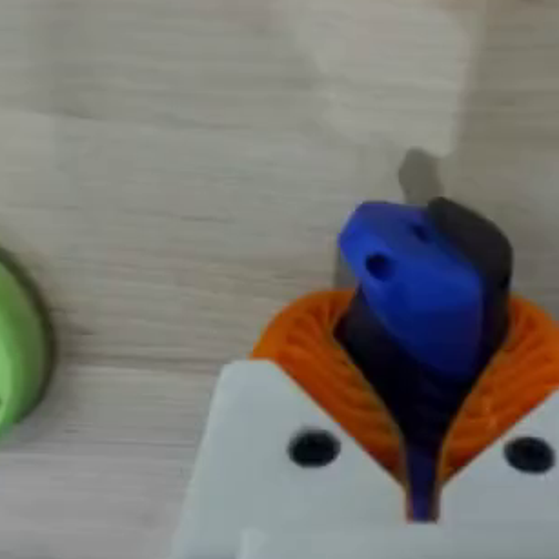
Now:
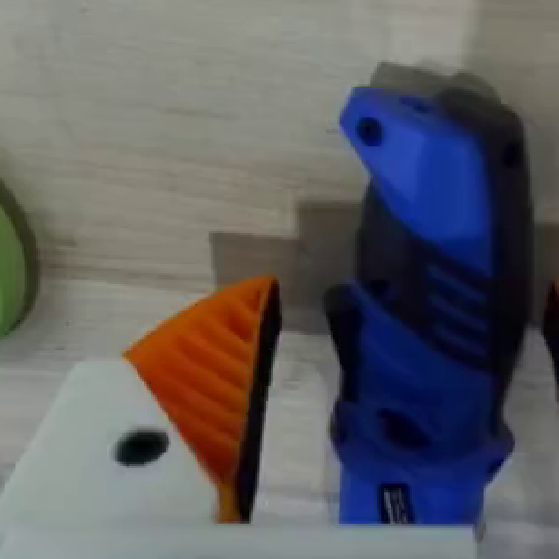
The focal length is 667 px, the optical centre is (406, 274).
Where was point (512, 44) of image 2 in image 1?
[458, 159]
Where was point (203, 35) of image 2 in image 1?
[212, 157]
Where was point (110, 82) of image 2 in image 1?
[133, 196]
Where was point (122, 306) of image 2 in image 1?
[130, 390]
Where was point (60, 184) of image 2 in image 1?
[84, 282]
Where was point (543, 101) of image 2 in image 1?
[486, 201]
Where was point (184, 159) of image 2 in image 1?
[192, 257]
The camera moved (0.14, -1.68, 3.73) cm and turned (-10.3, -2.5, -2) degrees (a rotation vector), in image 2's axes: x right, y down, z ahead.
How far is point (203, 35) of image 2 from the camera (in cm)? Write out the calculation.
Same point in image 1: (212, 157)
Lens distortion: small
Corrected for the turn = (212, 157) rotated by (10.3, 2.5, 2) degrees = (241, 24)
Disparity in x = 241 − 203 = 38 px
Pixels from centre = 241 − 406 = -165 px
Depth = (focal length × move right − pixels from centre × move ahead) ÷ disparity = (667 × 0.14 − (-165) × 3.73) ÷ 38 = (93.38 − (-615.45)) ÷ 38 = 708.83 ÷ 38 = 18.7 cm
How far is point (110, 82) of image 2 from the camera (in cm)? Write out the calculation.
Same point in image 1: (133, 196)
Lens distortion: small
Corrected for the turn = (133, 196) rotated by (10.3, 2.5, 2) degrees = (162, 64)
Disparity in x = 162 − 110 = 52 px
Pixels from centre = 162 − 406 = -244 px
Depth = (focal length × move right − pixels from centre × move ahead) ÷ disparity = (667 × 0.14 − (-244) × 3.73) ÷ 52 = (93.38 − (-910.12)) ÷ 52 = 1003.5 ÷ 52 = 19.3 cm
